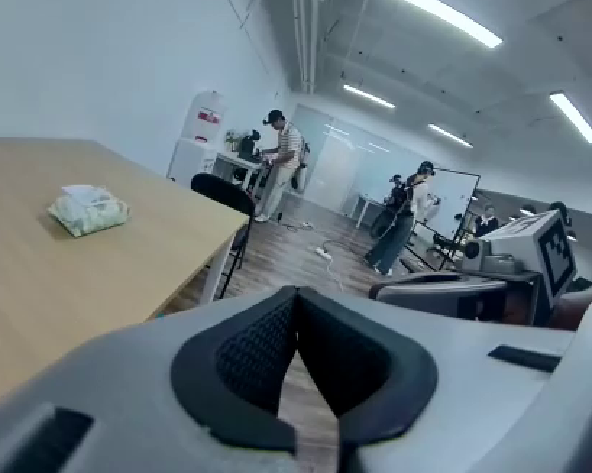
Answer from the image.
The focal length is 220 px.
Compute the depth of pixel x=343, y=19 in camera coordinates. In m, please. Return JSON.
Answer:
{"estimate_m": 2.79}
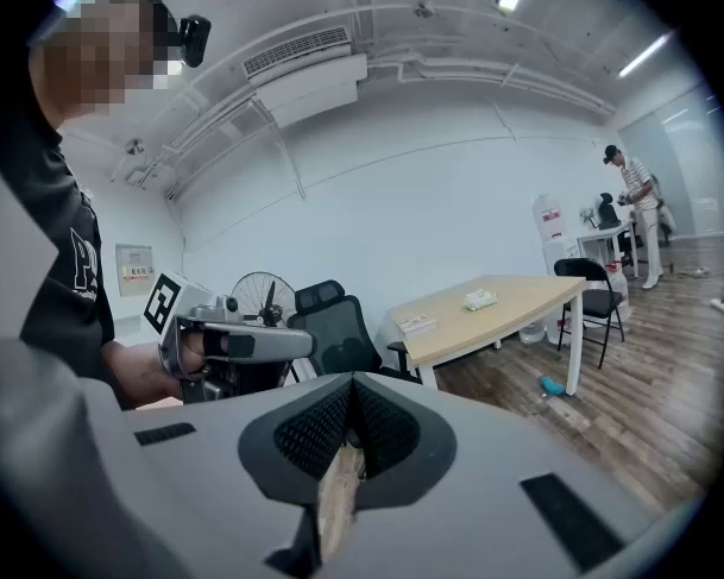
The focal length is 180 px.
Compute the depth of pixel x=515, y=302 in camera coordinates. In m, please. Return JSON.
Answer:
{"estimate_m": 0.75}
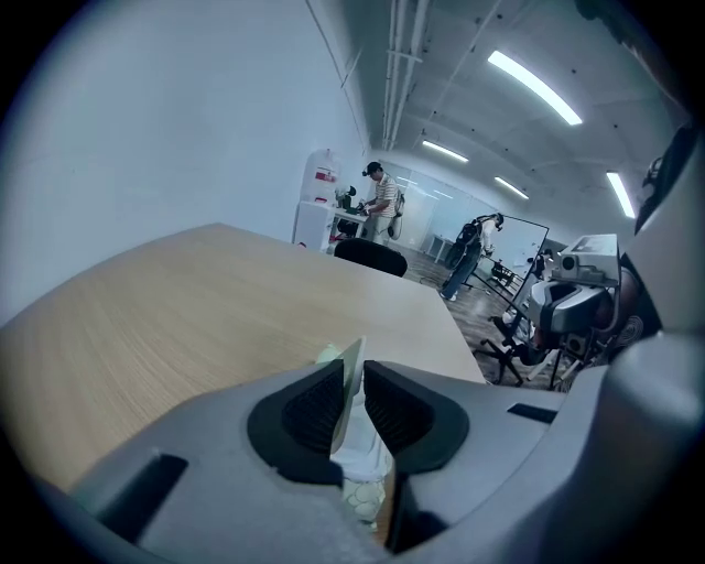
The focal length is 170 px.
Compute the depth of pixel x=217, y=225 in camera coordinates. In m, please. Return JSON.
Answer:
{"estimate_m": 0.61}
